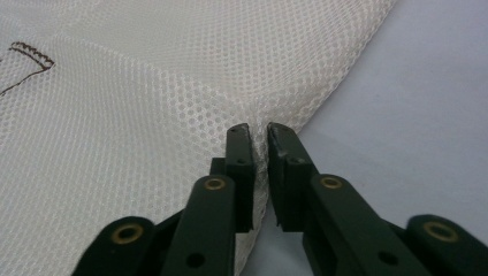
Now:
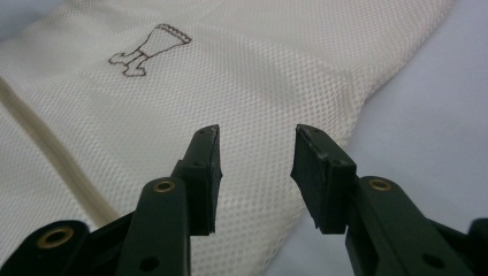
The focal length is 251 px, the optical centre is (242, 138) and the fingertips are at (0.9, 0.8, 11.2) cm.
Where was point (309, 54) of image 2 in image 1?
[202, 81]
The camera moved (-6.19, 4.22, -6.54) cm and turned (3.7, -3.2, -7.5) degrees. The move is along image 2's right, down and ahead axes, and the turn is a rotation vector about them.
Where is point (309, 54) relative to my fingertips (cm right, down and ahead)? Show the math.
Same point in image 1: (202, 81)
Lens distortion: small
Corrected for the turn = (202, 81) rotated by (-3.7, 3.2, 7.5) degrees = (223, 94)
Parallax in x = 223 - 309 = -86 px
Pixels from centre = 223 - 242 = -19 px
Depth = (focal length × move right - pixels from centre × move ahead) / parallax = (251 × (-6.19) - (-19) × (-6.54)) / (-86) = (-1553.69 - 124.26) / (-86) = -1677.95 / (-86) = 19.5 cm
Right of the camera = (x - centre x) × depth / focal length = (309 - 242) × 19.5 / 251 = 5.2 cm
Down from the camera = (y - centre y) × depth / focal length = (54 - 138) × 19.5 / 251 = -6.5 cm
From the fingertips = (right, down, depth) - fingertips = (5.2, -6.5, 19.5) - (0.9, 0.8, 11.2) = (4.3, -7.3, 8.3) cm
Between the fingers? no
